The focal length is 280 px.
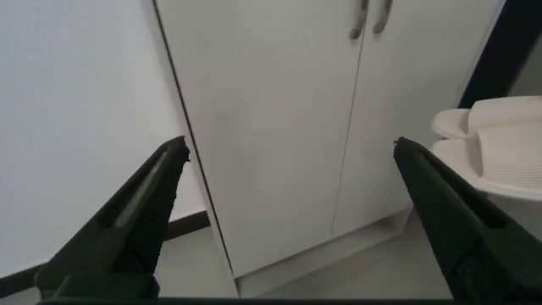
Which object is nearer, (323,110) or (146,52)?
(323,110)

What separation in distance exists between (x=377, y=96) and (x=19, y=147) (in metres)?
0.644

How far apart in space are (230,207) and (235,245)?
0.341 ft

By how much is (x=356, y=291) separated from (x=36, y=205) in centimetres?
76.5

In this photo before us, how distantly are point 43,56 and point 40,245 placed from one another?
439mm

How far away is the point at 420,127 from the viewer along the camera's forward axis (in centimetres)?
52.2

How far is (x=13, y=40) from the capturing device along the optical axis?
0.430m

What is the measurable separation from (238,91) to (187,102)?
0.198ft

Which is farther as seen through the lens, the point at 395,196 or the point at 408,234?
the point at 408,234

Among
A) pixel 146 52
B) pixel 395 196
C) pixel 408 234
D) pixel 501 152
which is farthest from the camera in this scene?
pixel 408 234

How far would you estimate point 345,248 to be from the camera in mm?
770

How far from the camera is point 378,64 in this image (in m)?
0.398

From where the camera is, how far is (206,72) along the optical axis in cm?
29.9

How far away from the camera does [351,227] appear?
0.658 metres

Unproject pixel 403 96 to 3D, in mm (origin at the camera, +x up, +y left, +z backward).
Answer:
(100, -226, -456)

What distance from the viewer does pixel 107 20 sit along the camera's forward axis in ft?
1.512

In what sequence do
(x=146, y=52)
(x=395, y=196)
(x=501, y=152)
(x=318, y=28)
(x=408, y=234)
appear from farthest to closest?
(x=408, y=234) → (x=395, y=196) → (x=146, y=52) → (x=318, y=28) → (x=501, y=152)

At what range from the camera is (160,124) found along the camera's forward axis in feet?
1.929

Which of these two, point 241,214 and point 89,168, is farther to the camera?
point 89,168

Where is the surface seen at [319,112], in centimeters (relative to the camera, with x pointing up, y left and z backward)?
(6.4, -7.5, -40.1)

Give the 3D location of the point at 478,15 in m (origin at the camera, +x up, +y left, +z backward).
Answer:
(0.221, -0.333, -0.428)

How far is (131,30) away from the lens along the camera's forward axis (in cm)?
48.0

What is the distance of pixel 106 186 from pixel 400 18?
650 mm
